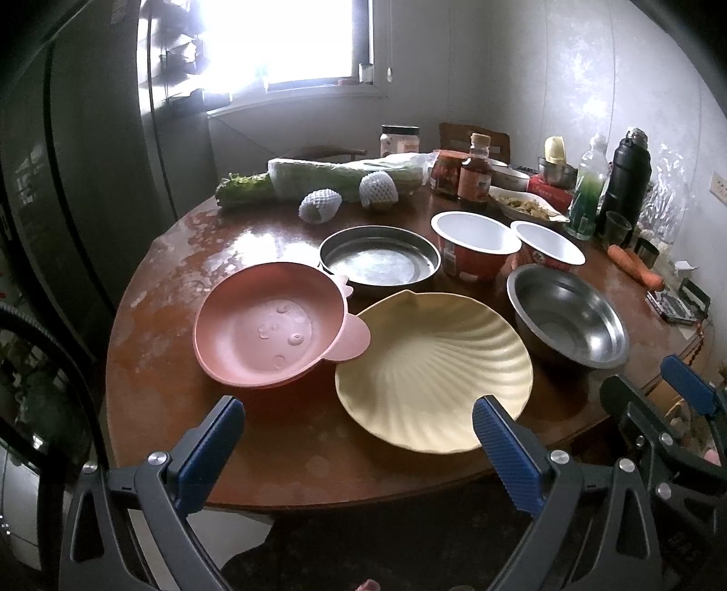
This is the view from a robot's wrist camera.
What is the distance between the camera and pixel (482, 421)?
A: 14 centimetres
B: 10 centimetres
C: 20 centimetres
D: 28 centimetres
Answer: B
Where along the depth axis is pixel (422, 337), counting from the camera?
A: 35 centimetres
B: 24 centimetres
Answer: B
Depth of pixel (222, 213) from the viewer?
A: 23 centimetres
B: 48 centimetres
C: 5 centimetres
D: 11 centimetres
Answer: B
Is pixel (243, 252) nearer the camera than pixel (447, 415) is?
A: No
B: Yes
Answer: A
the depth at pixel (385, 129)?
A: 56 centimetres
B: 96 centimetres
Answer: A
